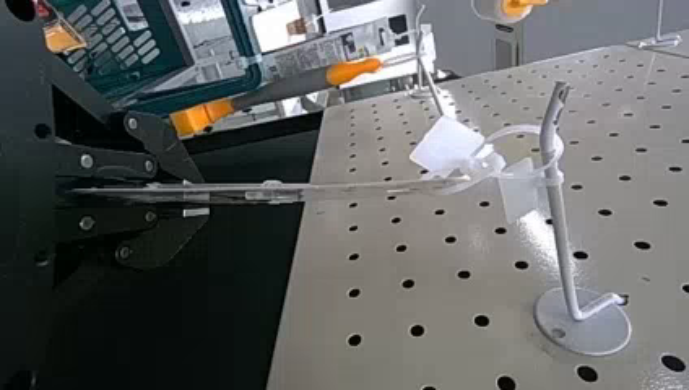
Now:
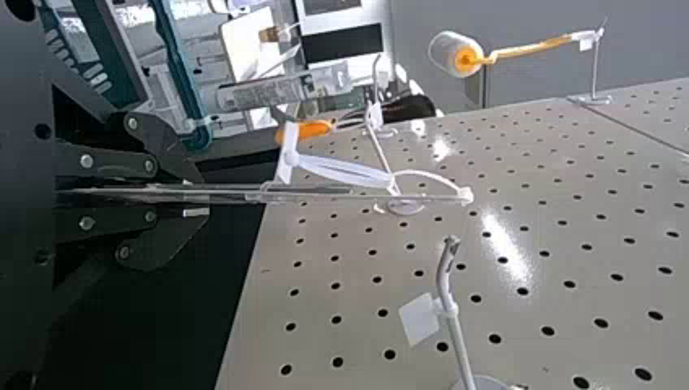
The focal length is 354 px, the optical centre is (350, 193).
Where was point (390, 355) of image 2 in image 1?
[465, 274]
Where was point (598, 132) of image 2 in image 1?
[670, 69]
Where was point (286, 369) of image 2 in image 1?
[354, 294]
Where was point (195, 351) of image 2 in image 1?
[258, 287]
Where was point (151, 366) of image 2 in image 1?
[217, 301]
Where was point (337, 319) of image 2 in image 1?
[401, 249]
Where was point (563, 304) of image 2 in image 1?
[655, 221]
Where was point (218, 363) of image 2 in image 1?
[282, 295]
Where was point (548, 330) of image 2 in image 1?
[642, 245]
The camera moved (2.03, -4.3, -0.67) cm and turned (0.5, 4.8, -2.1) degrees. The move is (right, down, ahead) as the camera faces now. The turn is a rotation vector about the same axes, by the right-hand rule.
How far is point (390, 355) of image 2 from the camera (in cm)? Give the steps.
Match in image 1: (465, 274)
Lens distortion: small
With the camera's turn undone = (465, 274) rotated by (-0.5, -4.8, 2.1) degrees = (430, 279)
Shift in y = 279 − 355 = -76 px
Pixels from centre = 279 − 193 = 86 px
Depth = (focal length × move down − pixels from centre × move ahead) / shift = (354 × (-4.3) − 86 × (-0.67)) / (-76) = (-1522.2 − (-57.62)) / (-76) = -1464.58 / (-76) = 19.3 cm
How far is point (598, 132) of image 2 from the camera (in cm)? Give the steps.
Match in image 1: (670, 69)
Lens distortion: small
With the camera's turn undone = (670, 69) rotated by (-0.5, -4.8, 2.1) degrees = (623, 91)
Shift in y = 91 − 132 = -41 px
Pixels from centre = 91 − 193 = -102 px
Depth = (focal length × move down − pixels from centre × move ahead) / shift = (354 × (-4.3) − (-102) × (-0.67)) / (-41) = (-1522.2 − 68.34) / (-41) = -1590.54 / (-41) = 38.8 cm
